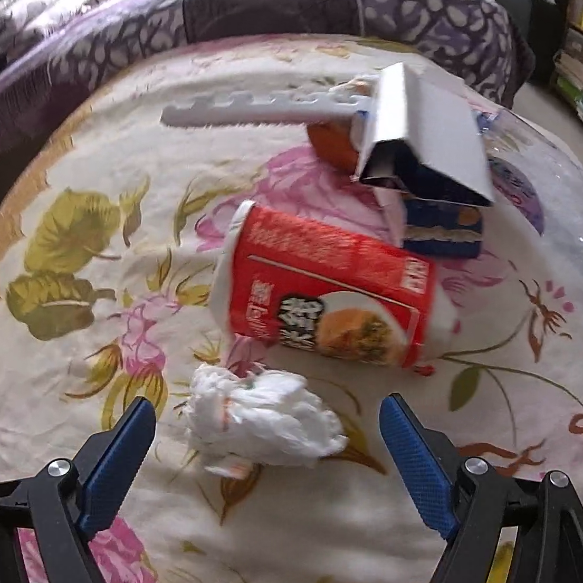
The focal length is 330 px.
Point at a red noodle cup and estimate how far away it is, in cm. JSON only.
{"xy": [327, 294], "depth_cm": 12.2}
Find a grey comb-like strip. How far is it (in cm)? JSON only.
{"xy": [259, 112], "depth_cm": 18.3}
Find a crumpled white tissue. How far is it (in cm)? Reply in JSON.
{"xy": [264, 420], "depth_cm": 10.2}
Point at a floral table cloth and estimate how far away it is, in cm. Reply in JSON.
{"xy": [64, 336], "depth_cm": 17.4}
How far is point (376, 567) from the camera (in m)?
0.103
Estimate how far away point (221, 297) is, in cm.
13.4
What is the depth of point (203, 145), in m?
0.225
